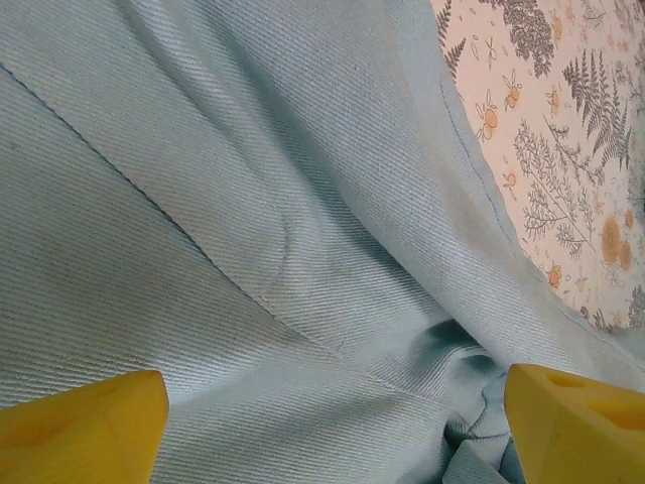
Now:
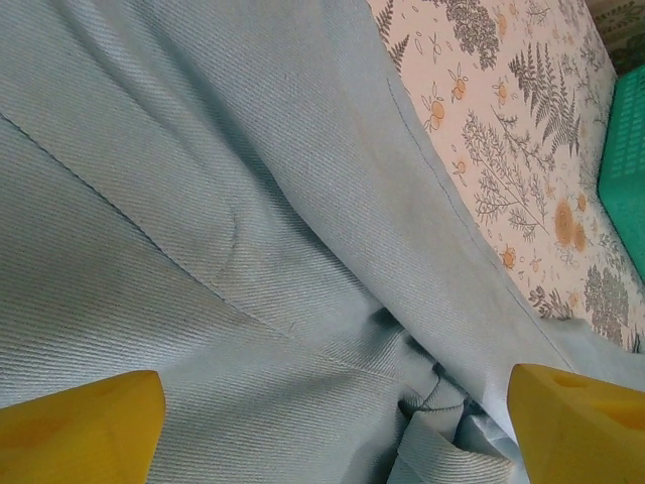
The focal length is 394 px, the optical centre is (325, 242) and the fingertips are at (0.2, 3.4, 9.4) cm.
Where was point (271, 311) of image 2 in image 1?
[321, 328]
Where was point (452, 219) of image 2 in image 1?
[496, 233]
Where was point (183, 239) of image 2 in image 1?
[234, 249]
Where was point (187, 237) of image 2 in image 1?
[238, 247]
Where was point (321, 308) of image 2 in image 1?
[372, 325]
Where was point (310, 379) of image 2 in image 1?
[357, 402]
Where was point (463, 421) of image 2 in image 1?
[507, 450]
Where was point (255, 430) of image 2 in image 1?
[299, 456]
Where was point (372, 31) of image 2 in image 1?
[431, 27]
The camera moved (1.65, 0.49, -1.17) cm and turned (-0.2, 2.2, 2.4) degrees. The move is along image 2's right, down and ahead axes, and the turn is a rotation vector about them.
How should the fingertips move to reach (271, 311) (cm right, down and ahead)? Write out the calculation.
Same point in image 1: (321, 328)
Lens distortion: small
Corrected for the turn = (321, 328) rotated by (0.2, -2.2, -2.4) degrees = (309, 327)
Parallax in x = 309 - 271 = 38 px
Pixels from centre = 309 - 325 = -16 px
Depth = (focal length * move right - pixels from centre * move ahead) / parallax = (394 * 1.65 - (-16) * (-1.17)) / 38 = (650.1 - 18.72) / 38 = 631.38 / 38 = 16.6 cm
Right of the camera = (x - centre x) * depth / focal length = (271 - 325) * 16.6 / 394 = -2.3 cm
Down from the camera = (y - centre y) * depth / focal length = (311 - 242) * 16.6 / 394 = 2.9 cm
Offset = (right, down, depth) - fingertips = (-2.3, 2.9, 16.6) - (0.2, 3.4, 9.4) = (-2.5, -0.5, 7.2) cm
Between the fingers? no
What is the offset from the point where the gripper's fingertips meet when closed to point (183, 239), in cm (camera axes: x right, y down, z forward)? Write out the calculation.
Same point in image 1: (234, 249)
Lens distortion: small
Corrected for the turn = (234, 249) rotated by (0.2, -2.2, -2.4) degrees = (218, 252)
Parallax in x = 218 - 183 = 35 px
Pixels from centre = 218 - 325 = -107 px
Depth = (focal length * move right - pixels from centre * move ahead) / parallax = (394 * 1.65 - (-107) * (-1.17)) / 35 = (650.1 - 125.19) / 35 = 524.91 / 35 = 15.0 cm
Right of the camera = (x - centre x) * depth / focal length = (183 - 325) * 15.0 / 394 = -5.4 cm
Down from the camera = (y - centre y) * depth / focal length = (239 - 242) * 15.0 / 394 = -0.1 cm
Offset = (right, down, depth) - fingertips = (-5.4, -0.1, 15.0) - (0.2, 3.4, 9.4) = (-5.6, -3.5, 5.6) cm
Between the fingers? no
